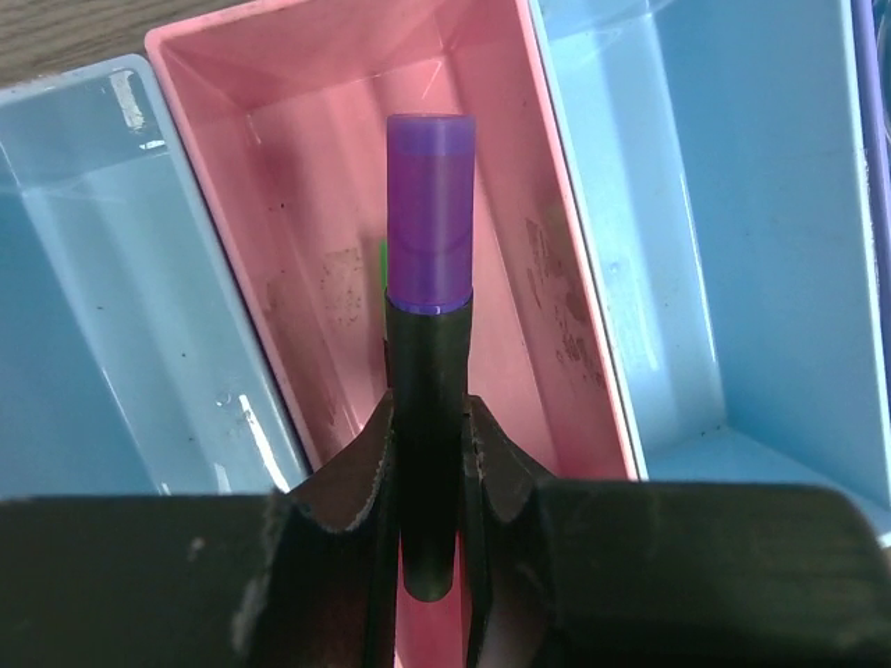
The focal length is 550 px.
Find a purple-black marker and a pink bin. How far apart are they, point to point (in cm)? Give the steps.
Purple-black marker: pixel (432, 149), depth: about 8.0 cm
Pink bin: pixel (283, 89), depth: about 15.8 cm
Difference in the image plane: about 6.4 cm
Depth difference = 15.8 - 8.0 = 7.8 cm
Distance = sqrt(difference in the image plane^2 + depth difference^2) = sqrt(6.4^2 + 7.8^2) = 10.1 cm
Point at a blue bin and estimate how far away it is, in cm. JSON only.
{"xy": [137, 390], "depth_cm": 18.3}
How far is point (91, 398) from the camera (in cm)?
17.8
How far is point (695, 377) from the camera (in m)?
0.214
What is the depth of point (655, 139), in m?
0.192
